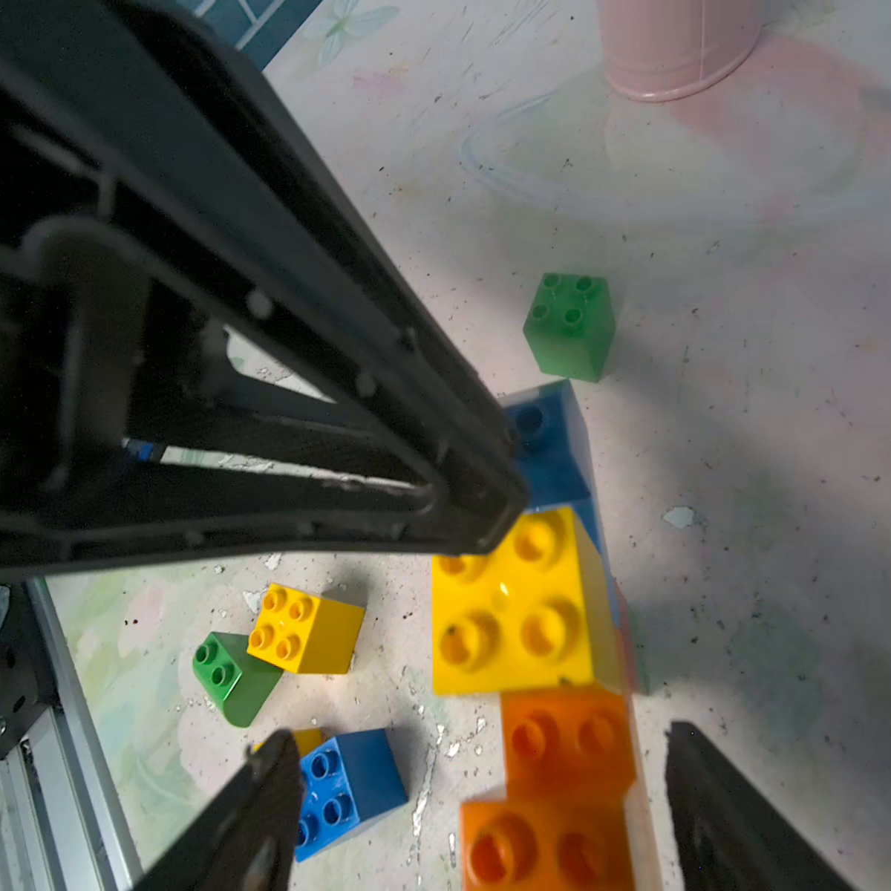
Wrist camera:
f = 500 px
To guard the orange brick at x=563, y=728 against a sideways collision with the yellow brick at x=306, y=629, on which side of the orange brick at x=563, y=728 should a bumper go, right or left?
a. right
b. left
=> b. left
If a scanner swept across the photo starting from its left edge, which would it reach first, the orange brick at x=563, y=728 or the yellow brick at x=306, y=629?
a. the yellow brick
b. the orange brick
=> a. the yellow brick
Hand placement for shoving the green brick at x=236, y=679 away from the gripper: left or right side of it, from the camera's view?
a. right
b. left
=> a. right
